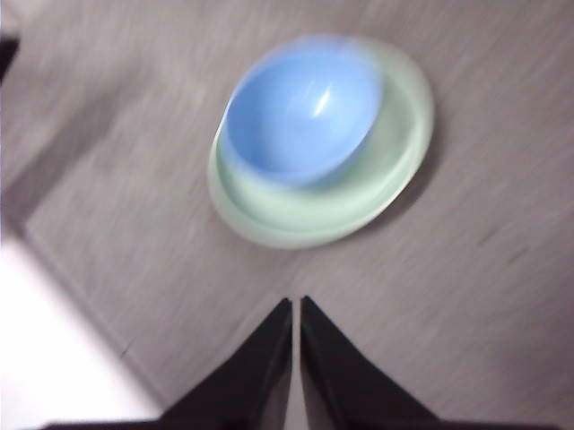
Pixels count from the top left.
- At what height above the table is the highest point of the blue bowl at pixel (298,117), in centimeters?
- It reaches 6 cm.
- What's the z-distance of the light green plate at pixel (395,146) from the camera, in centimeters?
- Close to 36 cm.
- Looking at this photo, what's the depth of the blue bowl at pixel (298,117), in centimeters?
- Roughly 40 cm from the viewpoint.
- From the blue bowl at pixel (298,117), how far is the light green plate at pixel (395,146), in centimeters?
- That's roughly 10 cm.
